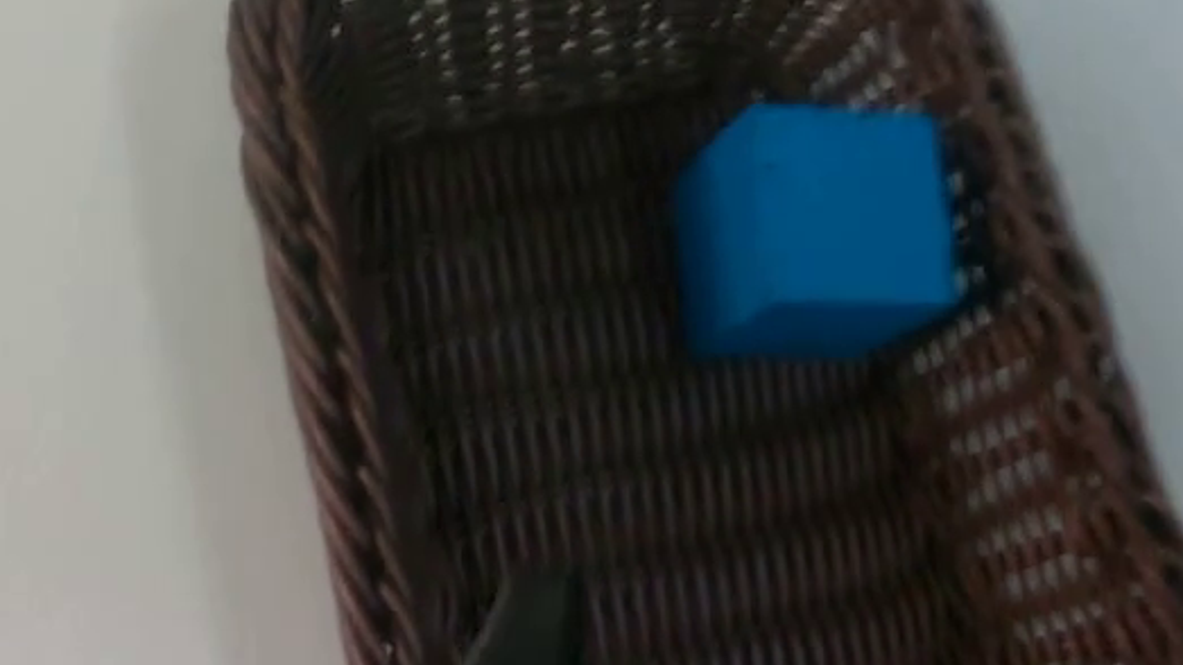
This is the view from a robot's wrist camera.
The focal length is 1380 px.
If the goal is to get the small blue block at (813, 213) nearer the photo's vertical midline, should I tap its left or right side?
Answer:
right
Suppose you stand behind the camera facing the same way. Which shoulder, left or right, is the small blue block at (813, 213) farther from?
Answer:
left
Which way should the camera turn, right or left, for the basket at (903, 566) to still be visible after whatever is at the centre of the current view has left the frame?
Answer:
right
To centre the basket at (903, 566) in the next shot, should the wrist yaw right or left?
Answer:
right
